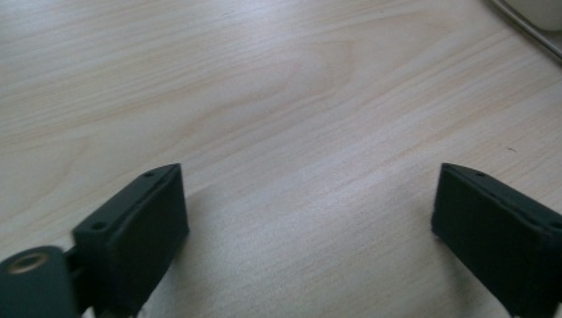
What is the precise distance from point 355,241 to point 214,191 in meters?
0.054

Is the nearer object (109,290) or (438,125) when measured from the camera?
(109,290)

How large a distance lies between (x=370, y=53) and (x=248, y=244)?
0.106 metres

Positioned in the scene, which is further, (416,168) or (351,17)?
(351,17)

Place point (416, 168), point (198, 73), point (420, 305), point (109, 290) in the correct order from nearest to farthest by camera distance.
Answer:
1. point (109, 290)
2. point (420, 305)
3. point (416, 168)
4. point (198, 73)

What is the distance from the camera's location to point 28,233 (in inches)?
3.86

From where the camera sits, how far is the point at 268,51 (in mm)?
141

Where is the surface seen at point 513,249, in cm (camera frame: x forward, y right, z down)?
(6.1, 4.9, 1.9)

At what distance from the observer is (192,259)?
0.095 meters

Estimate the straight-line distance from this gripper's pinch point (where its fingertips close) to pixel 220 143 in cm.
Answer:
3.7

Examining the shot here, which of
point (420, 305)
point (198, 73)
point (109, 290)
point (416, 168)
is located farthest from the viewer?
point (198, 73)

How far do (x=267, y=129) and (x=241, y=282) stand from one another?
5.9cm

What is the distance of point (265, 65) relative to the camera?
0.136 m

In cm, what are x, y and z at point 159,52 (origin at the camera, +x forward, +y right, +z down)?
(14.0, -6.0, -5.2)

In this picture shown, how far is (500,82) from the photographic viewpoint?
132mm

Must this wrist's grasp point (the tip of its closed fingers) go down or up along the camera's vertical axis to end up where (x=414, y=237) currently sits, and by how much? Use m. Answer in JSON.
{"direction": "down", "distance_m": 0.020}

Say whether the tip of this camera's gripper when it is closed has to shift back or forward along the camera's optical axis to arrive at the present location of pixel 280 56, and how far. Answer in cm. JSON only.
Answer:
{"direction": "forward", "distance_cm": 2.6}

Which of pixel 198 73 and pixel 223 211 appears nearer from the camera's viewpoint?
pixel 223 211

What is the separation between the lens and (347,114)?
123 millimetres

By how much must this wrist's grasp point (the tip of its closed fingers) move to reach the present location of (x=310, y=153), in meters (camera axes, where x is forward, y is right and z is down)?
(0.001, 0.002, -0.010)

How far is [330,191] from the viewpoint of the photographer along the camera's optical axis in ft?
0.350

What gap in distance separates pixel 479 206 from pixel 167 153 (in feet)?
0.342

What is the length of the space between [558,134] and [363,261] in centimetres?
10.1

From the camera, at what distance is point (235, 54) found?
13.9cm

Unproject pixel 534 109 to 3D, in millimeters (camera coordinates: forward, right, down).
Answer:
(125, 111, -22)

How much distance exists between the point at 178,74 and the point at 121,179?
0.055 meters

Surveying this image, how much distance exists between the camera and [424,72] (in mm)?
134
